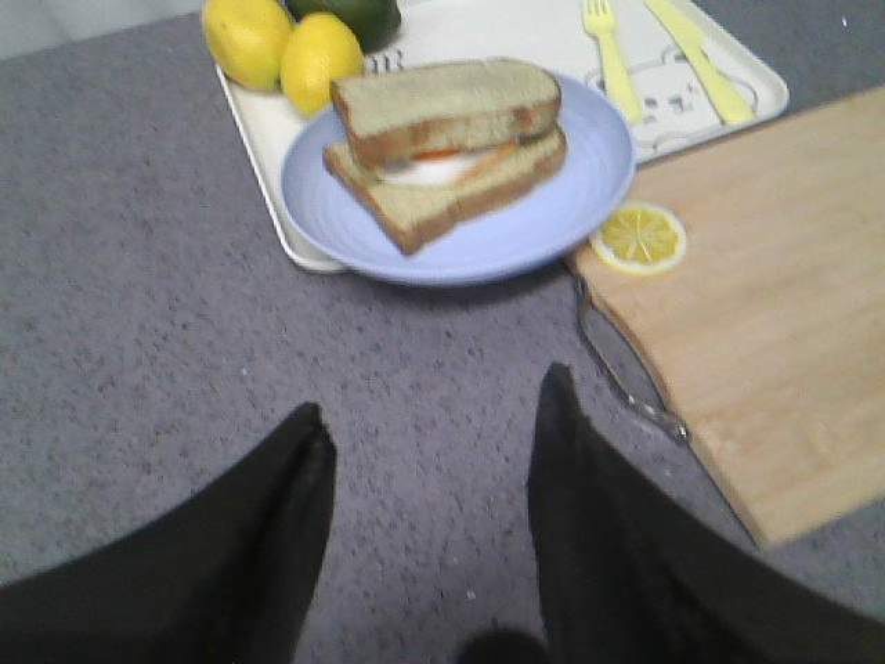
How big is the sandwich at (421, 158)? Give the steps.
Actual size ≈ 15.5 cm
Opposite edges: (331, 172), (565, 138)
Size in the image = √((565 − 331)² + (172 − 138)²) = 236 px
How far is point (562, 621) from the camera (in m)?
0.100
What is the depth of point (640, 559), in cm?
7.8
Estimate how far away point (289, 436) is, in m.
0.104
